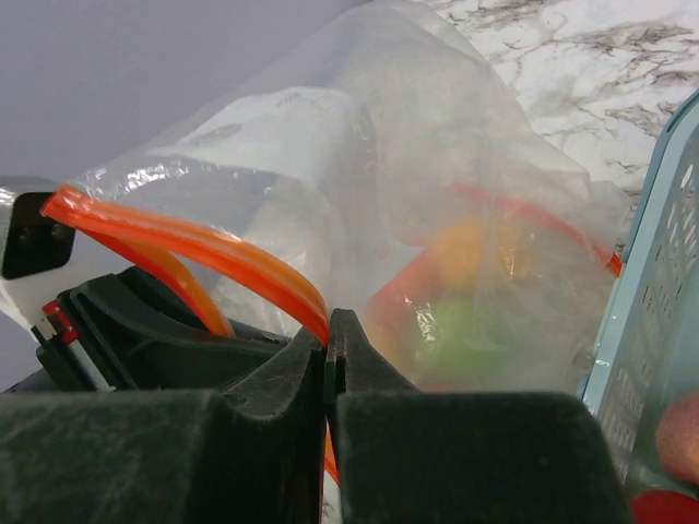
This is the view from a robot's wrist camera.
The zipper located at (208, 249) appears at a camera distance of 0.116 m.
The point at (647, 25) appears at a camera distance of 0.420 m.
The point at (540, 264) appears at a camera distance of 0.386 m.
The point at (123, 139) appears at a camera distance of 0.516 m.
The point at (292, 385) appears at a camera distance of 0.082 m.
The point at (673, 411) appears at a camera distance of 0.247 m.
